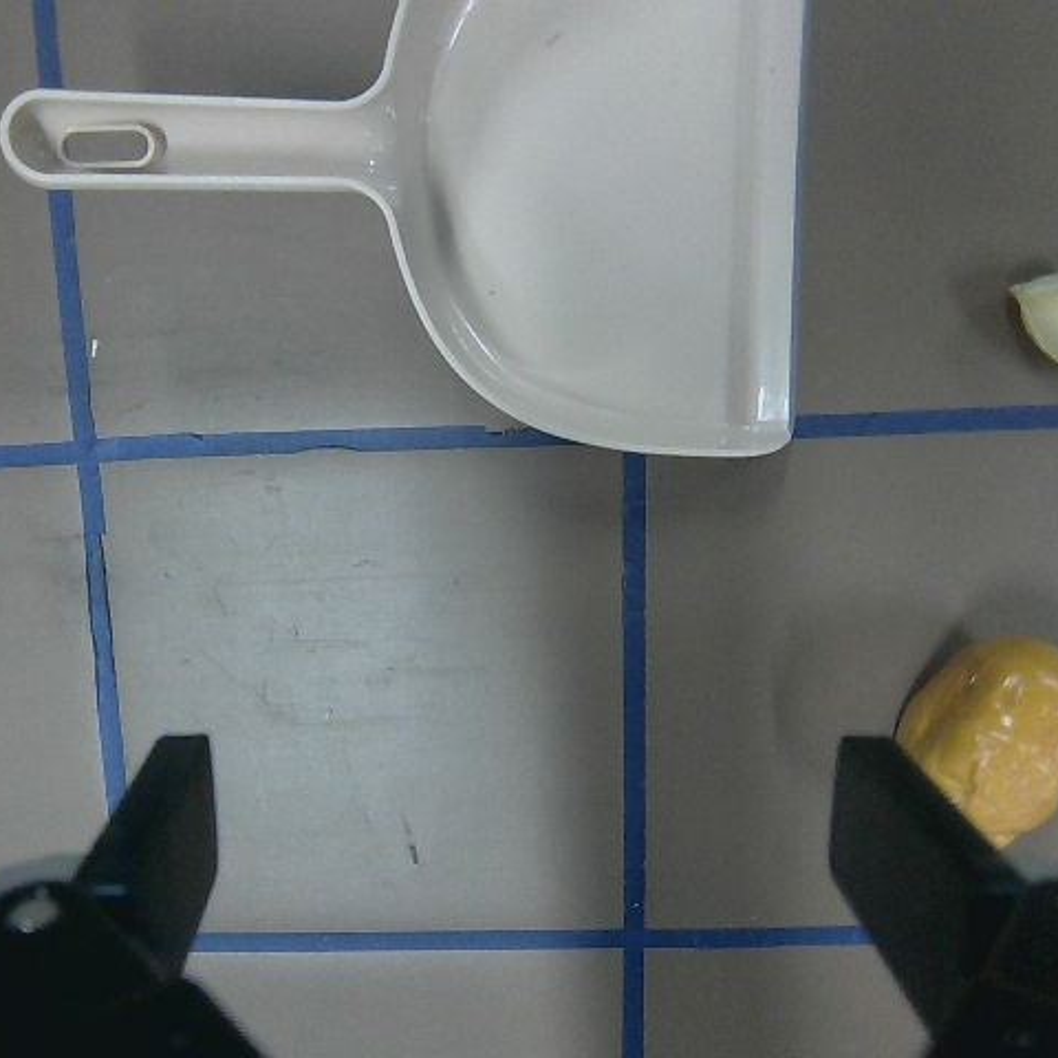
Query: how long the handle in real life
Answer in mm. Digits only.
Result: 145
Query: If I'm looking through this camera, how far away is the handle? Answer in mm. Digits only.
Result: 394
